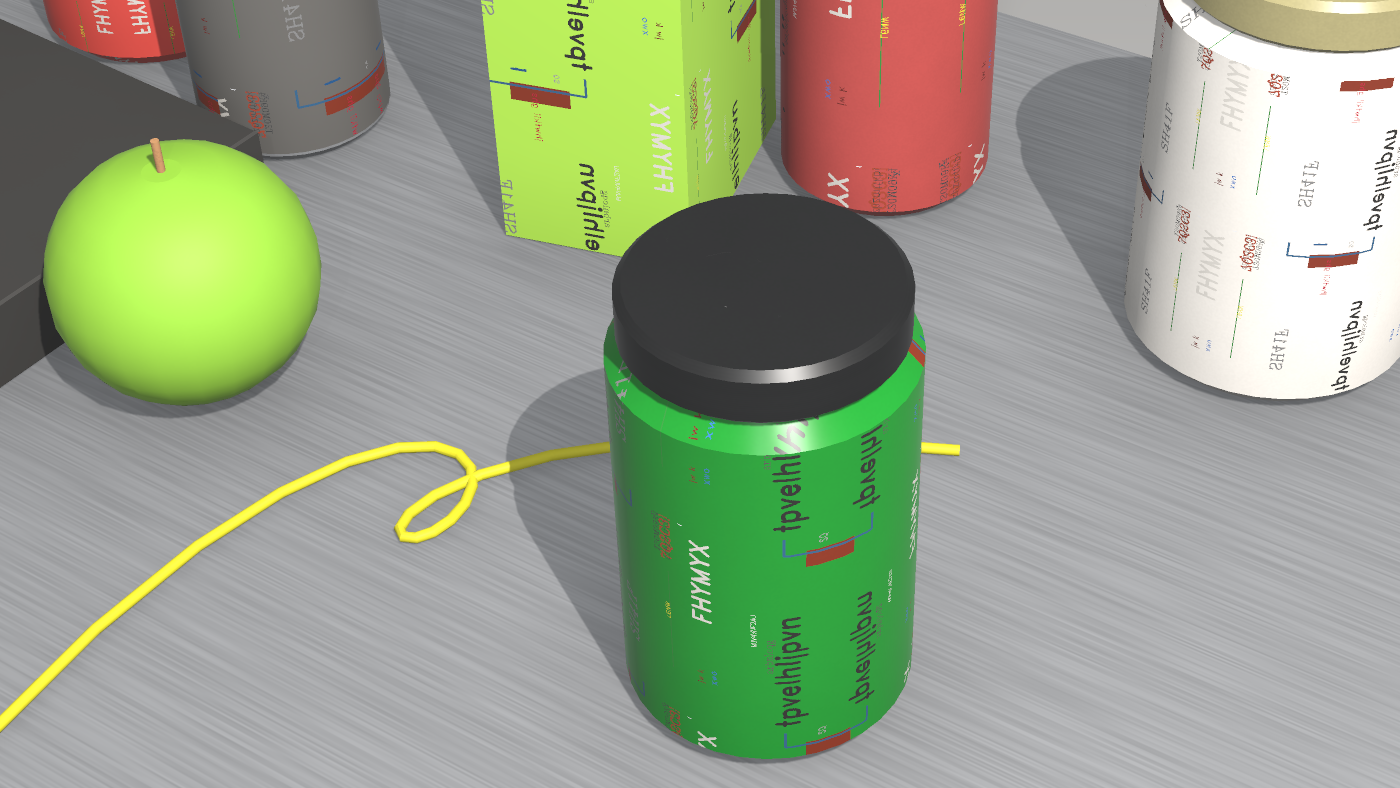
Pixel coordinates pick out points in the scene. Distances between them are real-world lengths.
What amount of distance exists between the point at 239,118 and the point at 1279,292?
1.131 ft

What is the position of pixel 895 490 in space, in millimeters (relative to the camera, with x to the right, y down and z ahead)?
(45, 22, 523)

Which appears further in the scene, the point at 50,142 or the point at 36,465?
the point at 50,142

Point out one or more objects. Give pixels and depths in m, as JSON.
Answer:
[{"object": "jar", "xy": [766, 471], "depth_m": 0.499}]

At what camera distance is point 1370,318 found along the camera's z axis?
64.3 centimetres

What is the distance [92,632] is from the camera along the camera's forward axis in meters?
0.606

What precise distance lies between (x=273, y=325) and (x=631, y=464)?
16.9cm

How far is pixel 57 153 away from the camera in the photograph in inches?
28.79

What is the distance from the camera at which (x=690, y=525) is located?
0.516 meters

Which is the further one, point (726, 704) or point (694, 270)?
point (726, 704)

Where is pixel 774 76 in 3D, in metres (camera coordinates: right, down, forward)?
(0.025, -0.107, 0.769)

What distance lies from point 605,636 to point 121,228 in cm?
17.7

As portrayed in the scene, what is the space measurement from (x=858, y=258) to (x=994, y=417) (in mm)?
162

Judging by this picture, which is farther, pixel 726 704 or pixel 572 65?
pixel 572 65

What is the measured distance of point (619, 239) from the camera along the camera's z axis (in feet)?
2.368

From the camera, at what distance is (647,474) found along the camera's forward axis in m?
0.516

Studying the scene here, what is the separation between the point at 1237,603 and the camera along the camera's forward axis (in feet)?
1.987

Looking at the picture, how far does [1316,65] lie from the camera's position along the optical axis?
588 millimetres
